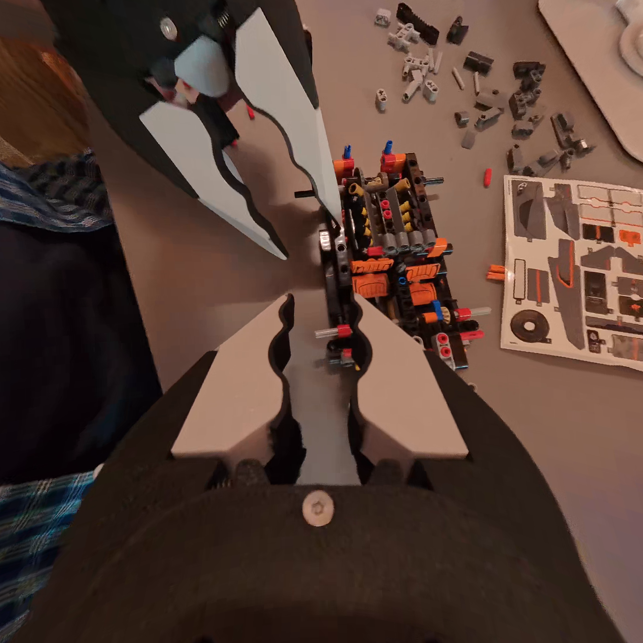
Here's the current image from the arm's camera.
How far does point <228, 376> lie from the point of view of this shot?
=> 8.2 cm.
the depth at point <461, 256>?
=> 21.3 cm.
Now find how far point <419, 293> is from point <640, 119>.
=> 27.4 cm.
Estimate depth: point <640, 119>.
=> 23.7 cm.
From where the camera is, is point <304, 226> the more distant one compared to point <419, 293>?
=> Yes.
